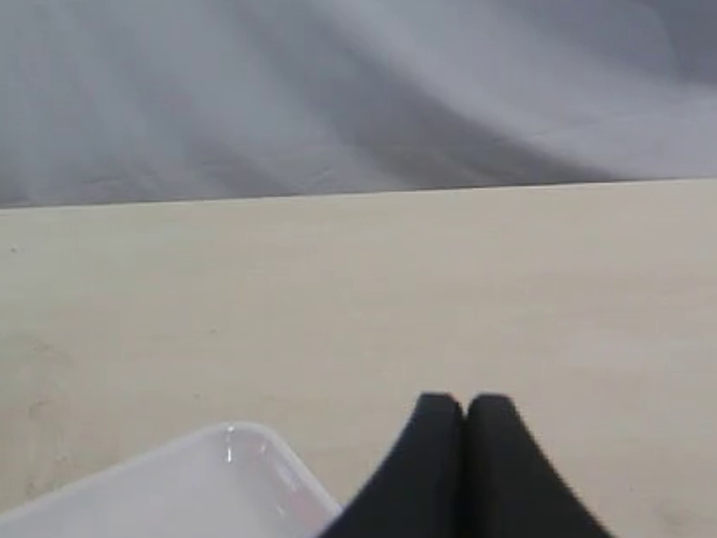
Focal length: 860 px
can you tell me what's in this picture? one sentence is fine a dark gripper points over a pale beige surface with the corner of a white plastic container at the lower left and a greyish sheet in the background.
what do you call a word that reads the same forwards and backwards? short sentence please it's called a palindrome.
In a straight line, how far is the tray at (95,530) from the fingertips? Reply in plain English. About 333 millimeters from the tray at (95,530).
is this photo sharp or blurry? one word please blurry
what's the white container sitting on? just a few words on the pale beige surface
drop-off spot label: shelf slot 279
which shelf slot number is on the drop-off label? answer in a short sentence the label says shelf slot 279.
